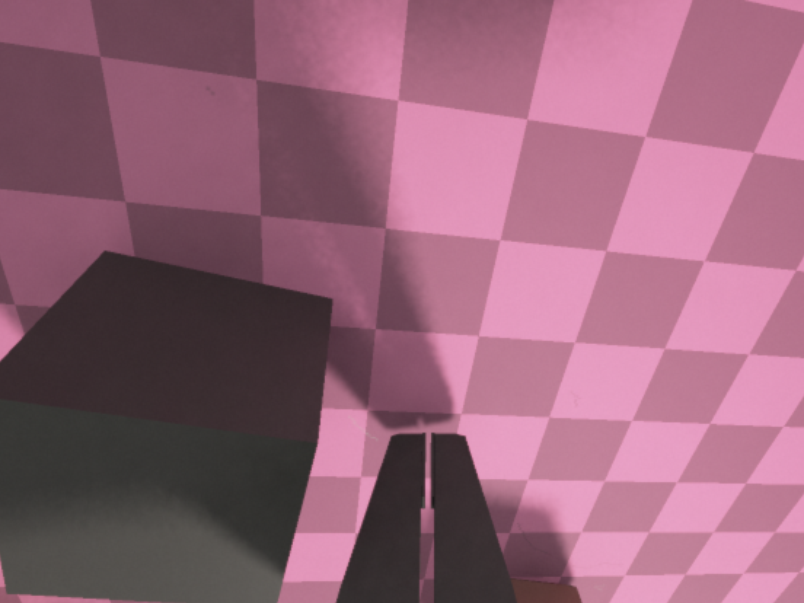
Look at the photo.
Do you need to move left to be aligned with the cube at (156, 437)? yes
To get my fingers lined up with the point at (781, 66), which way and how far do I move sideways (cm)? 5.8 right
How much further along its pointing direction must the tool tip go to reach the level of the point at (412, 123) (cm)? 0.8
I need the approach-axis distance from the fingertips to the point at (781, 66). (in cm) 1.4
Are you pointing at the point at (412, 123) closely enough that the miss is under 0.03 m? no
